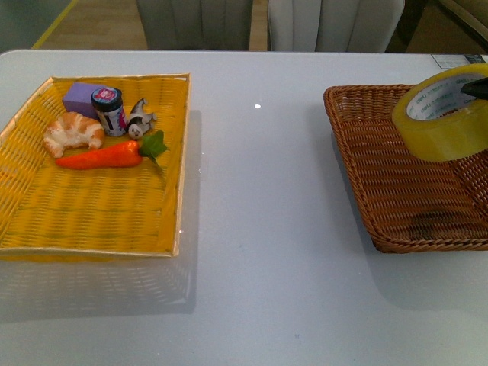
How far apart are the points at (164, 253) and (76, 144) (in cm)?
30.6
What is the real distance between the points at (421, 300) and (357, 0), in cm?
109.4
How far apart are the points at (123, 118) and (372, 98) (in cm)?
48.8
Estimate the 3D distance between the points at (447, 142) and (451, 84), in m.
0.095
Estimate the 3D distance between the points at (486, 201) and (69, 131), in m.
0.704
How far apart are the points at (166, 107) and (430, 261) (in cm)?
53.3
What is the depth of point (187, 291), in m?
0.404
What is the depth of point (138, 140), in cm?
52.3
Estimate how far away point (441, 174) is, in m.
0.515
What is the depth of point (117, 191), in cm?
49.2
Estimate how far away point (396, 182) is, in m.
0.500
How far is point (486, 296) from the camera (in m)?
0.409
